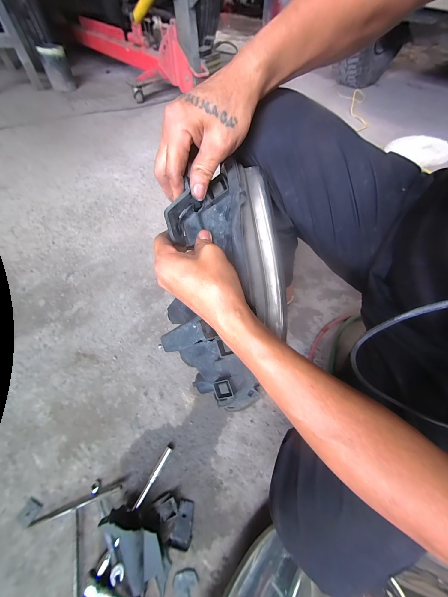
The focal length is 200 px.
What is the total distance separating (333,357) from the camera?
1.847 feet

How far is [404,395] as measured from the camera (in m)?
0.272

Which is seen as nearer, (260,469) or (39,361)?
(260,469)

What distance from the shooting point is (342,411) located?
164 millimetres

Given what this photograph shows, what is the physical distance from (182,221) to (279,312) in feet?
0.566

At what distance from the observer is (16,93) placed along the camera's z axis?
1319mm

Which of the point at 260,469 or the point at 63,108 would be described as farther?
the point at 63,108

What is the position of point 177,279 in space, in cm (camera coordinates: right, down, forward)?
(-4.7, -1.9, 20.6)

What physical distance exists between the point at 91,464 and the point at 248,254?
56.9cm

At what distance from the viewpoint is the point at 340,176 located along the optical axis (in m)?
0.270

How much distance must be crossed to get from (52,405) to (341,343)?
2.558 ft

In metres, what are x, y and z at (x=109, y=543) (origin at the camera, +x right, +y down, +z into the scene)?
(-0.217, 0.462, 0.380)

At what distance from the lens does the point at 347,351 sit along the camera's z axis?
0.569m

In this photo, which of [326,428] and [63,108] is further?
[63,108]

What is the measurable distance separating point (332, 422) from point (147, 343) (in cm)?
52.2

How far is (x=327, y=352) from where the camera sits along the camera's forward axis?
570 millimetres

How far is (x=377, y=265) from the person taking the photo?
12.79 inches

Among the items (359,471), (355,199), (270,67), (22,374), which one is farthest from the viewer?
(22,374)

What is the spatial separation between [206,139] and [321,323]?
574 mm

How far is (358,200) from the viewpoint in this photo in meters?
0.295

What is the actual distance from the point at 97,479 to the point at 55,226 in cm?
86.4

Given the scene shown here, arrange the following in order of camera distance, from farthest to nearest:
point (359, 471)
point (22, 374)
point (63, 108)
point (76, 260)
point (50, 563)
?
point (63, 108)
point (76, 260)
point (22, 374)
point (50, 563)
point (359, 471)

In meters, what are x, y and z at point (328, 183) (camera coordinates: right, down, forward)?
(0.139, -0.153, 0.268)
